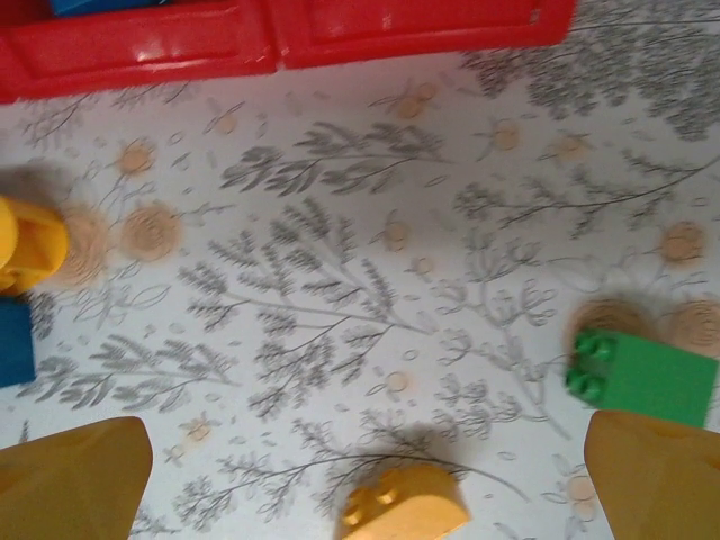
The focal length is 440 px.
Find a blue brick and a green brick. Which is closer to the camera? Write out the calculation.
Blue brick: pixel (14, 341), depth ≈ 20.4 cm
Green brick: pixel (644, 379), depth ≈ 16.5 cm
Compare the depths: 16.5 < 20.4
Answer: green brick
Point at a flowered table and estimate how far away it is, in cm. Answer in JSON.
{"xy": [338, 281], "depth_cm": 20.7}
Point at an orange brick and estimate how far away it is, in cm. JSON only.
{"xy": [405, 503], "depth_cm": 16.8}
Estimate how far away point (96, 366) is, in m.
0.21
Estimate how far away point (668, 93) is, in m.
0.20
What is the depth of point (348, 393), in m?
0.20
